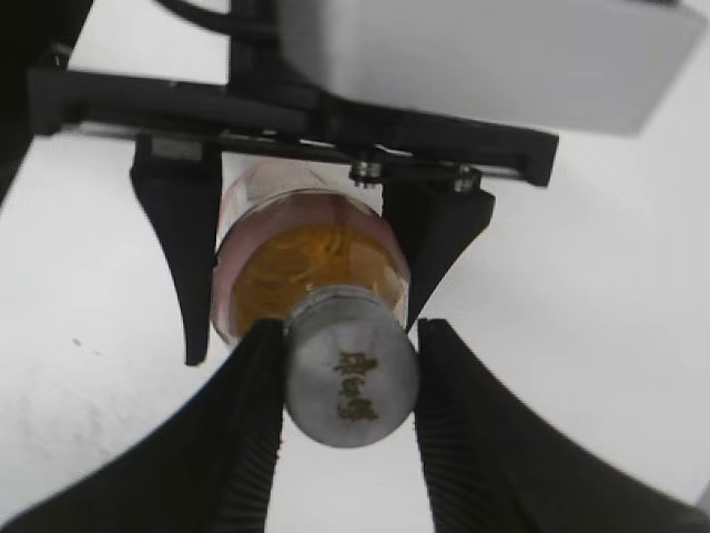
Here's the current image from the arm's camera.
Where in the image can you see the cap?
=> (352, 381)
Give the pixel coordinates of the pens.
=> No pens in view
